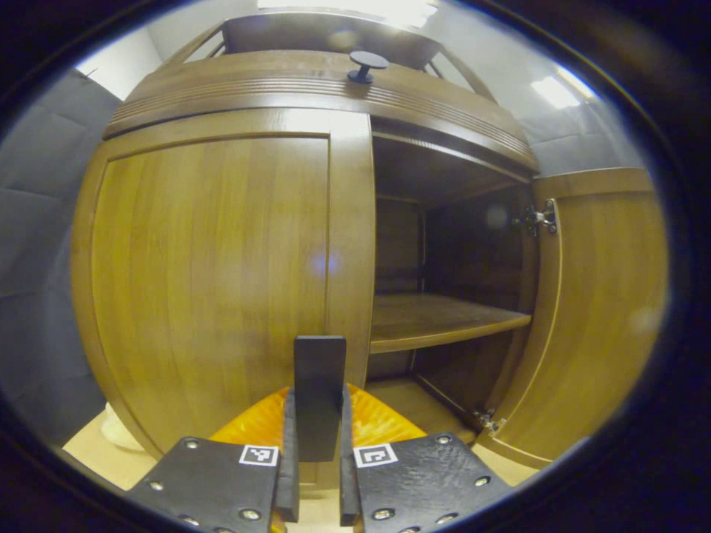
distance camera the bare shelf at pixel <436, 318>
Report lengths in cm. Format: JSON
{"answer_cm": 31.5}

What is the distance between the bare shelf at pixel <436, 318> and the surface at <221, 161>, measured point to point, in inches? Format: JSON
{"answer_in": 12.9}

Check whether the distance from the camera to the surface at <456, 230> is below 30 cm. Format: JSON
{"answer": false}

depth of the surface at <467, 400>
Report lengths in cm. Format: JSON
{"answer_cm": 38.0}

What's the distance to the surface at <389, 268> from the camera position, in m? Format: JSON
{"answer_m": 0.596}

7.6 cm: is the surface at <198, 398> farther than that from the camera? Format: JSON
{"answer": true}

